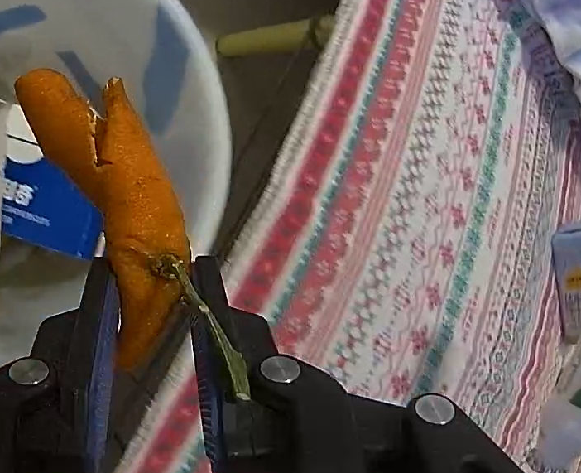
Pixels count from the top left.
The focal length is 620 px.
Operator: What's the range from the camera to the spot at pixel (x=494, y=372)?
[A] 96.4 centimetres
[B] 60.2 centimetres
[C] 23.5 centimetres
[D] 37.6 centimetres
Robot: [D] 37.6 centimetres
Operator: What's the range from the camera to the spot at pixel (x=225, y=51)?
[A] 58.7 centimetres
[B] 28.7 centimetres
Robot: [A] 58.7 centimetres
Operator: What's the range from the camera to the spot at pixel (x=341, y=71)?
[A] 26.8 centimetres
[B] 40.9 centimetres
Robot: [A] 26.8 centimetres
Operator: What's the range from the camera to the spot at pixel (x=165, y=446)?
[A] 10.6 centimetres
[B] 19.8 centimetres
Robot: [B] 19.8 centimetres
Operator: What's the range from the camera to the spot at pixel (x=114, y=3)?
[A] 21.5 centimetres
[B] 7.3 centimetres
[C] 12.5 centimetres
[D] 4.3 centimetres
Robot: [A] 21.5 centimetres
Operator: What's the range from the camera to the spot at pixel (x=458, y=389)?
[A] 18.3 centimetres
[B] 34.0 centimetres
Robot: [B] 34.0 centimetres
Operator: Camera distance of the spot at pixel (x=366, y=158)?
[A] 45.3 centimetres
[B] 27.4 centimetres
Robot: [B] 27.4 centimetres
Operator: what is distance between the spot at pixel (x=458, y=389) and the spot at pixel (x=225, y=51)
[A] 192.0 centimetres
[B] 118.6 centimetres
[C] 73.3 centimetres
[D] 45.3 centimetres
Robot: [D] 45.3 centimetres
